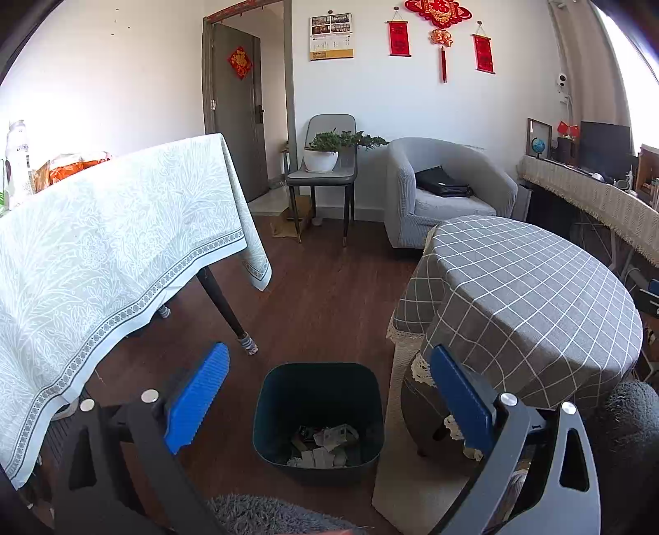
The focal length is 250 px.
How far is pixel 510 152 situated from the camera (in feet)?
4.421

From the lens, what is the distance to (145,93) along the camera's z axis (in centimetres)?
109.4

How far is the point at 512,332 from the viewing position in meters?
0.220

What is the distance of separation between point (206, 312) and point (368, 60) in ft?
6.168

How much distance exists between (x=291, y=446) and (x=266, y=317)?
22.61 inches

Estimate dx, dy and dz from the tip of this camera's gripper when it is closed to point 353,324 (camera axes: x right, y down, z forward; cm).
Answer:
(10.2, 16.8, 85.6)

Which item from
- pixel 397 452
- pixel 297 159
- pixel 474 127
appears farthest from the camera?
pixel 297 159

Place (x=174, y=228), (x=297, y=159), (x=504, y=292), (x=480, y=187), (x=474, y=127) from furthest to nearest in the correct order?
(x=297, y=159), (x=474, y=127), (x=480, y=187), (x=174, y=228), (x=504, y=292)

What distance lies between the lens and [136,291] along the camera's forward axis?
0.335 m

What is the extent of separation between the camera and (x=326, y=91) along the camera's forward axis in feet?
4.872

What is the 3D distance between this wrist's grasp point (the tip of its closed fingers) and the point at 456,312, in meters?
0.229

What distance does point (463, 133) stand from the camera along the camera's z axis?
1.403m

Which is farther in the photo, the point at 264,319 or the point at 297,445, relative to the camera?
the point at 264,319

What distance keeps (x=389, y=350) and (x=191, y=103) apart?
7.570 feet

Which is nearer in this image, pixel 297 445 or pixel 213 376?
pixel 213 376

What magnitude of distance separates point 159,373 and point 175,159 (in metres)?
0.781

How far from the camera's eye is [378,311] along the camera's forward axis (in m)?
1.044

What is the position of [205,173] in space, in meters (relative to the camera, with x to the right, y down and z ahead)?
(-0.260, -0.213, 0.465)

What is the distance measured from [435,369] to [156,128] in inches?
83.22

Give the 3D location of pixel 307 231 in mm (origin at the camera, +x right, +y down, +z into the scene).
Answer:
(-147, -297, 1795)

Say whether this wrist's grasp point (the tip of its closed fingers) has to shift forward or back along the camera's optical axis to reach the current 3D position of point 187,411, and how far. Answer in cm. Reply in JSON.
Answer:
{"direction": "back", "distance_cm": 5.9}

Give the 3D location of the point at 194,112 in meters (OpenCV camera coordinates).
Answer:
(-1.143, -1.379, 1.624)

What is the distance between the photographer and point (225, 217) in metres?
0.534

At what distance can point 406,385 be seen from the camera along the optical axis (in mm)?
589

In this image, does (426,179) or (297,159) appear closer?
(426,179)

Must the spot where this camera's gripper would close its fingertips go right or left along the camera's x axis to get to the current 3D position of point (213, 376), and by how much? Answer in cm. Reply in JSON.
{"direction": "left", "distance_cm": 5.0}

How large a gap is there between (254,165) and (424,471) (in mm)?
2927
